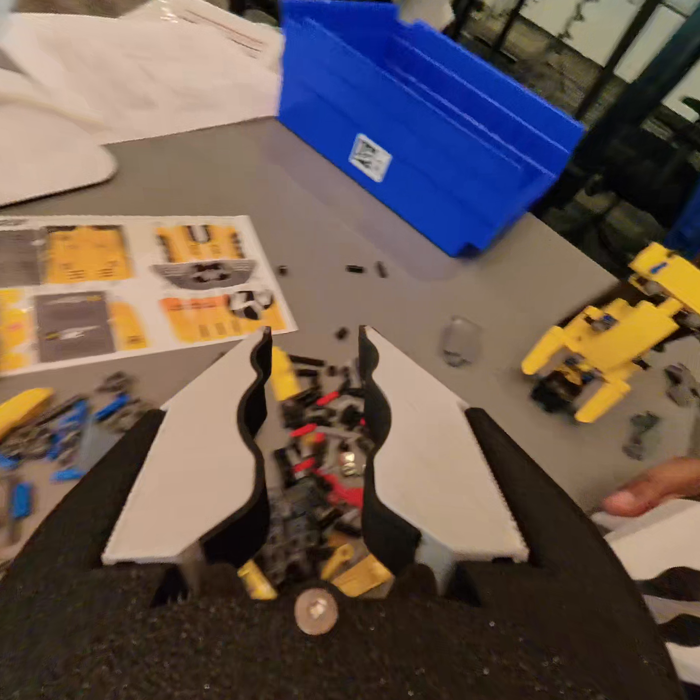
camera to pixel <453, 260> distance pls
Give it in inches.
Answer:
About 16.1 inches
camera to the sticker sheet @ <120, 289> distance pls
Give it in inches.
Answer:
About 9.7 inches
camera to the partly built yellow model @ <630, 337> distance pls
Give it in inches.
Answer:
About 11.2 inches
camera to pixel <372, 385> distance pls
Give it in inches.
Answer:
About 4.2 inches
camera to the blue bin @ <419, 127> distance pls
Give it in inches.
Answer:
About 14.0 inches
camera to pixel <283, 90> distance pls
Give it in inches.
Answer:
About 16.6 inches
